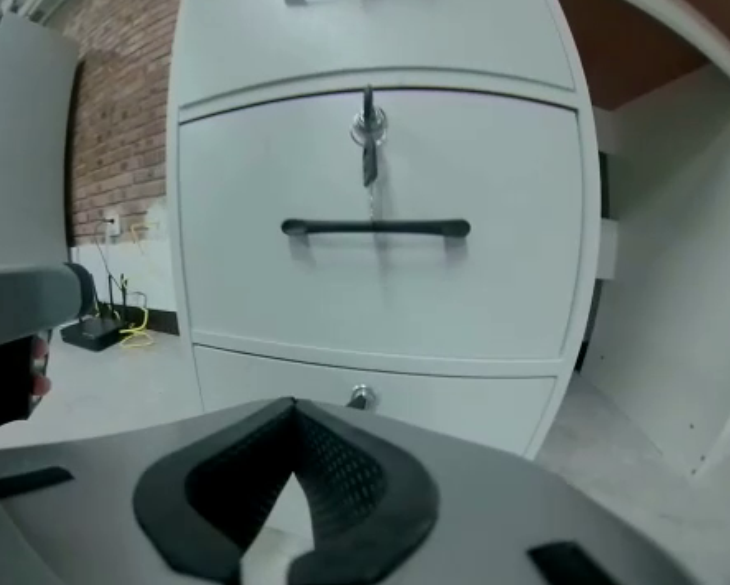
### What depth does the camera see the spot at pixel (279,272) at?
Close to 16.4 centimetres.

### In this picture, how far from the camera is the spot at pixel (280,381)?
The spot at pixel (280,381) sits about 18.4 centimetres away.

### I need to know: is the spot at pixel (345,379) nearer the camera than the spot at pixel (361,477) is?
No

### closer one? the spot at pixel (208,407) / the spot at pixel (302,249)
The spot at pixel (302,249), I think.

### Camera distance of the spot at pixel (305,361)?
The depth is 17.8 centimetres.

### How far apart, point to point, are the spot at pixel (302,249) and the spot at pixel (345,379)?
About 10.0 centimetres.

